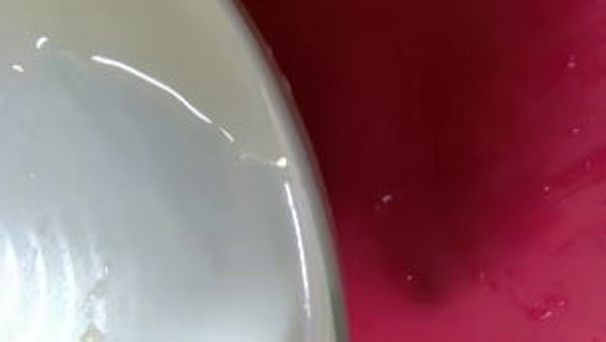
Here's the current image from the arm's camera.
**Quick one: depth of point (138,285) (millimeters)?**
about 119 millimeters

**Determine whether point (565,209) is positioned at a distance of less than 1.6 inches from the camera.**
no

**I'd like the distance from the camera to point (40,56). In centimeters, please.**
about 11.1 centimeters

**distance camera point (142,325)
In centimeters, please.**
about 12.2 centimeters

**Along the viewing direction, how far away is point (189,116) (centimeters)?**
about 10.6 centimeters

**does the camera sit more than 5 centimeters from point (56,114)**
yes

